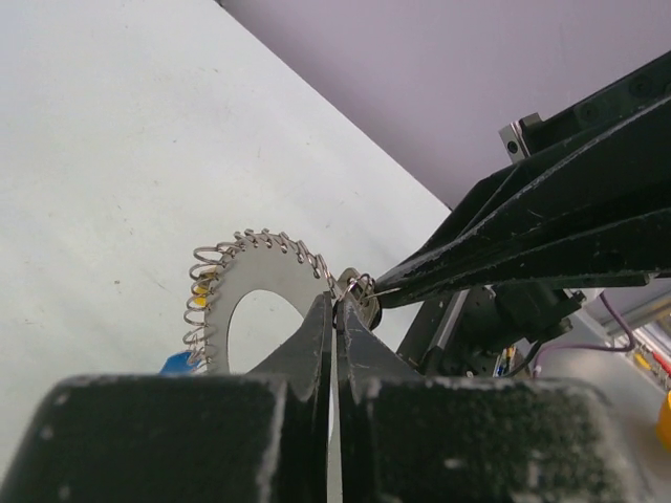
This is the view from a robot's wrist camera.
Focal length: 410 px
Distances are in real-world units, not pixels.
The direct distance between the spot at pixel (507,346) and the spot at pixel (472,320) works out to 54 mm.
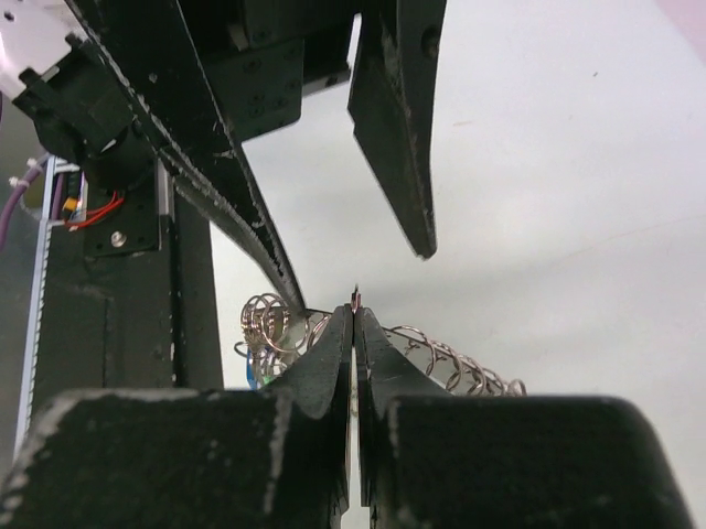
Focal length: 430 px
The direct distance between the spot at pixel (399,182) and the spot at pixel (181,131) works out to 84 mm.
